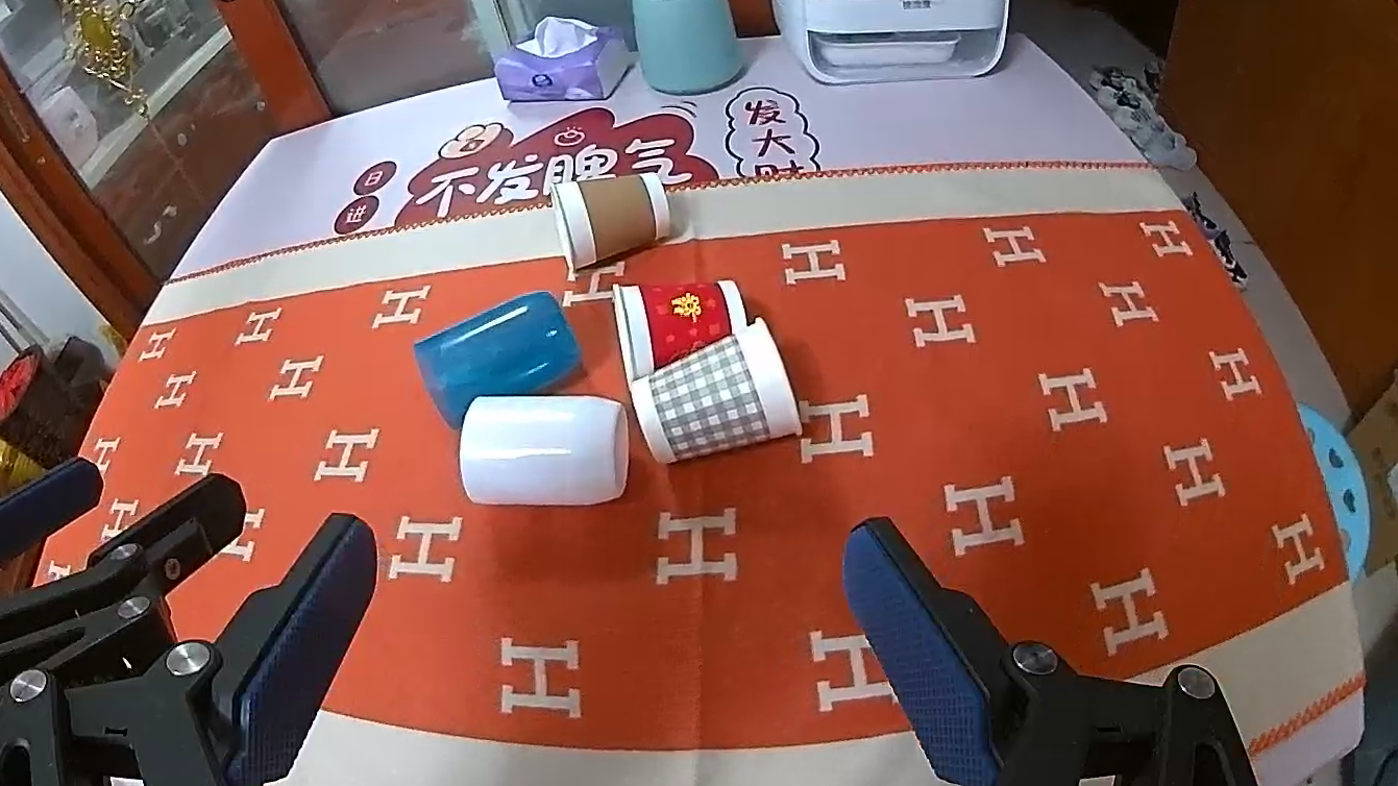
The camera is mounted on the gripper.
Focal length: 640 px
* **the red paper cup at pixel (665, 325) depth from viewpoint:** 39.7cm
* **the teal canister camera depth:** 60.6cm
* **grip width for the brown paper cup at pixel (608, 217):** 6.2cm
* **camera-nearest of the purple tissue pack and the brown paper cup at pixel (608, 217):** The brown paper cup
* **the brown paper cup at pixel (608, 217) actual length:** 8.9cm
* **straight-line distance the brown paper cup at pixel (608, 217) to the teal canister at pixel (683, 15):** 28.9cm
